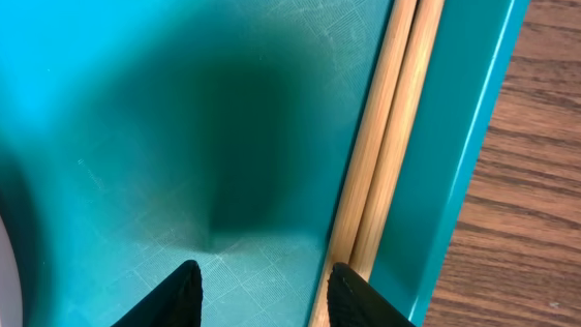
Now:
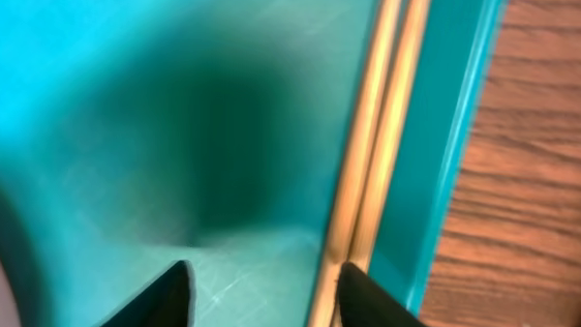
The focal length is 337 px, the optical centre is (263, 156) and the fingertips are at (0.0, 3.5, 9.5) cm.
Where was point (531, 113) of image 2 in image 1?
[574, 65]
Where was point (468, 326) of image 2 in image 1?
[490, 301]
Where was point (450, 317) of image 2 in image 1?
[470, 290]
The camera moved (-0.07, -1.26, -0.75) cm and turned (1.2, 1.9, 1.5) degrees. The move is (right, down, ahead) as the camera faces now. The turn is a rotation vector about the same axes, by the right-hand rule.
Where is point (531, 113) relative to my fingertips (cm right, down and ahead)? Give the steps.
Match in image 1: (574, 65)
Lens distortion: small
Corrected for the turn = (574, 65) rotated by (-1.2, -1.9, -1.5) degrees = (550, 67)
Shift in y = 67 - 113 = -46 px
Pixels from centre = 67 - 156 = -89 px
Depth = (focal length * move down - pixels from centre * move ahead) / shift = (337 * (-1.26) - (-89) * (-0.75)) / (-46) = (-424.62 - 66.75) / (-46) = -491.37 / (-46) = 10.7 cm
Right of the camera = (x - centre x) * depth / focal length = (531 - 263) * 10.7 / 337 = 8.5 cm
Down from the camera = (y - centre y) * depth / focal length = (113 - 156) * 10.7 / 337 = -1.4 cm
Offset = (right, down, depth) - fingertips = (8.5, -1.4, 10.7) - (0.0, 3.5, 9.5) = (8.5, -4.9, 1.2) cm
Between the fingers? no
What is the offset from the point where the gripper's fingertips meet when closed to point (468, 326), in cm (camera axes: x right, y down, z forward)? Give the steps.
Match in image 1: (490, 301)
Lens distortion: small
Corrected for the turn = (490, 301) rotated by (-1.2, -1.9, -1.5) degrees = (480, 300)
Shift in y = 300 - 326 = -26 px
Pixels from centre = 300 - 156 = 144 px
Depth = (focal length * move down - pixels from centre * move ahead) / shift = (337 * (-1.26) - 144 * (-0.75)) / (-26) = (-424.62 - (-108)) / (-26) = -316.62 / (-26) = 12.2 cm
Right of the camera = (x - centre x) * depth / focal length = (468 - 263) * 12.2 / 337 = 7.4 cm
Down from the camera = (y - centre y) * depth / focal length = (326 - 156) * 12.2 / 337 = 6.2 cm
Offset = (right, down, depth) - fingertips = (7.4, 6.2, 12.2) - (0.0, 3.5, 9.5) = (7.4, 2.7, 2.7) cm
Between the fingers? no
